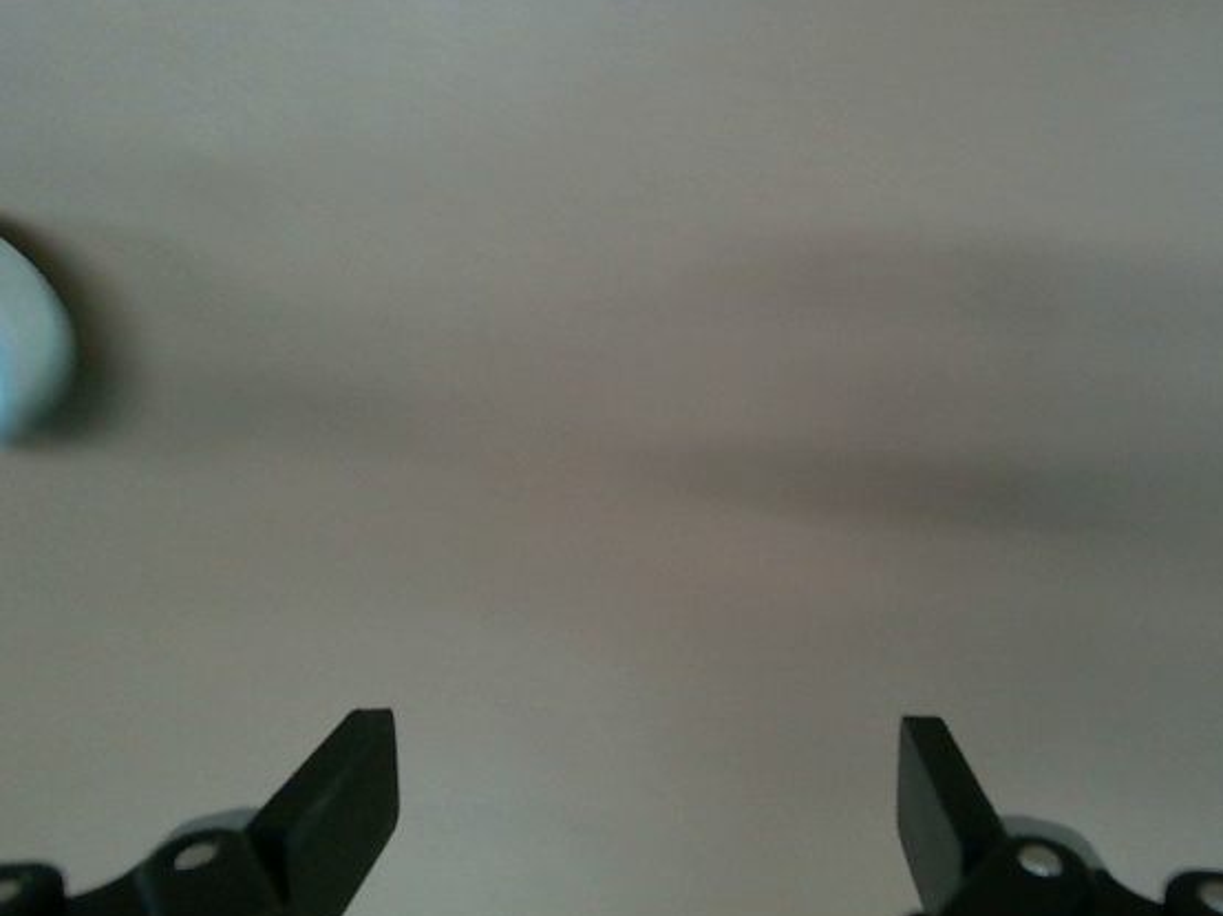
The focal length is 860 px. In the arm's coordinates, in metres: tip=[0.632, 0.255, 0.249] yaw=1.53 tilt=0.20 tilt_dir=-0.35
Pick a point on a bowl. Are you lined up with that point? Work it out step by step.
Bowl: pixel (23, 338)
Where the gripper would land: (716, 383)
Gap right in the image ≈ -0.312 m
Gap up in the image ≈ 0.028 m
Image right, in the arm's axes = (cos(yaw), sin(yaw)) = (cos(1.53), sin(1.53)) = (0.041, 0.999)
Image up, in the arm's axes = (-sin(yaw), cos(yaw)) = (-0.999, 0.041)
Move = gap right * image right + gap up * image up = -0.312 * (0.041, 0.999) + 0.028 * (-0.999, 0.041) = (-0.041, -0.311) m
Target = tip + move = (0.632, 0.255) + (-0.041, -0.311) = (0.591, -0.056) m
Length of the move = sqrt((-0.041)^2 + (-0.311)^2) = 0.314 m
Lined up (within 0.02 m)? 0.314 >= 0.02, so no
